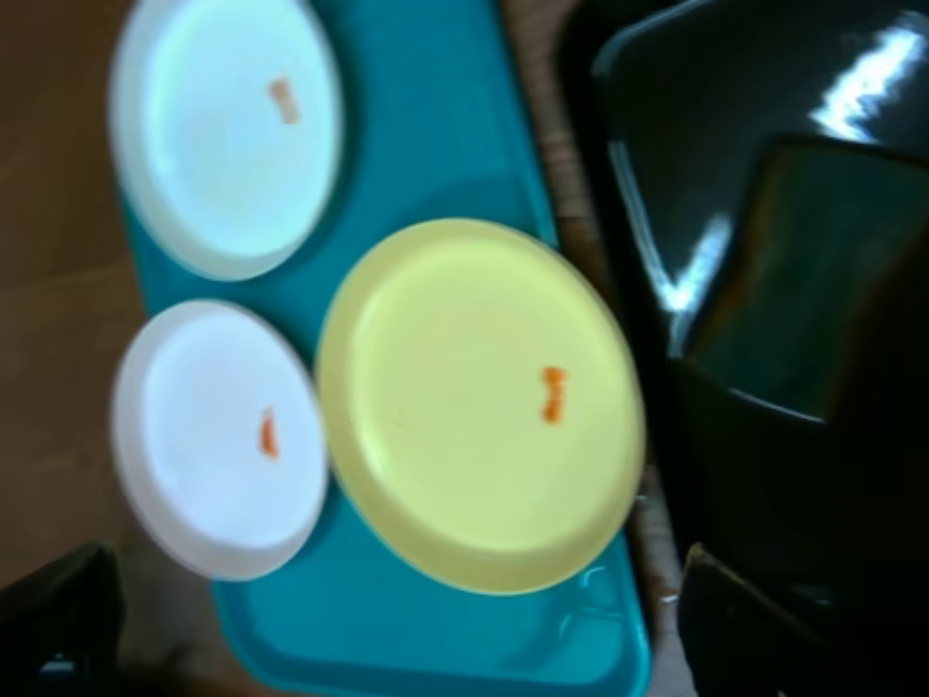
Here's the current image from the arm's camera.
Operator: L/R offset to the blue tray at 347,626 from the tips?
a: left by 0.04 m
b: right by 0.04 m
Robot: a
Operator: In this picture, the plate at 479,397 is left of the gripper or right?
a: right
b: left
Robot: a
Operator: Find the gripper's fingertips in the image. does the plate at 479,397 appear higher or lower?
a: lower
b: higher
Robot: b
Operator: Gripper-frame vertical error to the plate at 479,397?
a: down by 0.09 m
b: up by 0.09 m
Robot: a
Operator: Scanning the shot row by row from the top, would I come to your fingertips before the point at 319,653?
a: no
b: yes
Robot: b
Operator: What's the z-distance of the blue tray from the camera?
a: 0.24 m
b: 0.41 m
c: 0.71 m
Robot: b
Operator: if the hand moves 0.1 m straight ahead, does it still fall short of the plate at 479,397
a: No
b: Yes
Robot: b
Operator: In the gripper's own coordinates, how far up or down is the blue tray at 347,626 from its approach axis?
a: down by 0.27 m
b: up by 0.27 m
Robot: a
